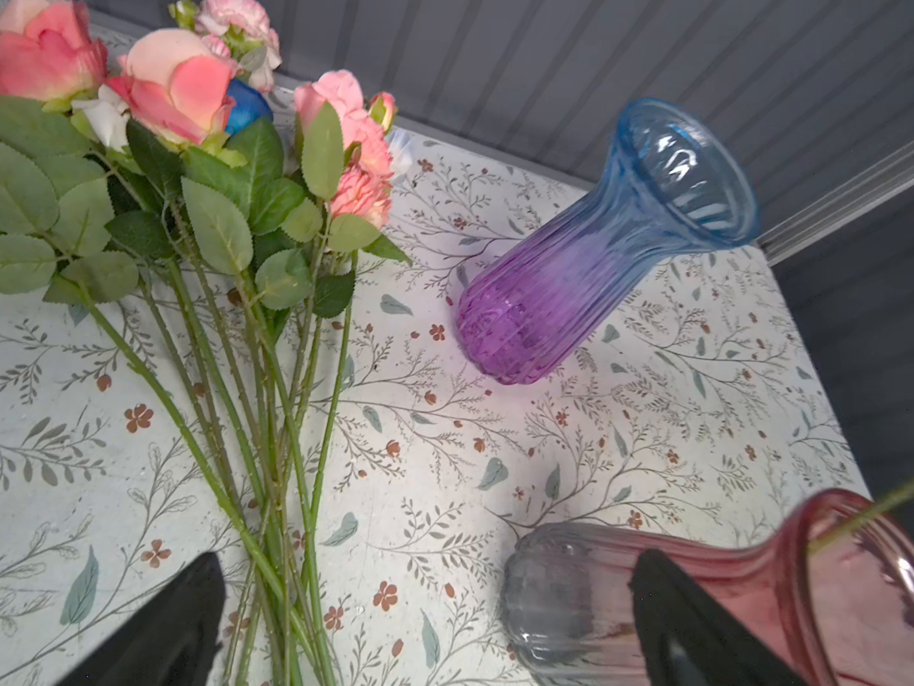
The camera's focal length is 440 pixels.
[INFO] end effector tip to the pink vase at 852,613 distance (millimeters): 235
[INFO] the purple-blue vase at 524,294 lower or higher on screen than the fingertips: higher
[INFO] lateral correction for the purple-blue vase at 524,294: right
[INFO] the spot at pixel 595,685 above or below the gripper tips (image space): below
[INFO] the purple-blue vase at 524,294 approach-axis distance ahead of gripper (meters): 0.24
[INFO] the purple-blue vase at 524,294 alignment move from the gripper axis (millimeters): right by 76, down by 39
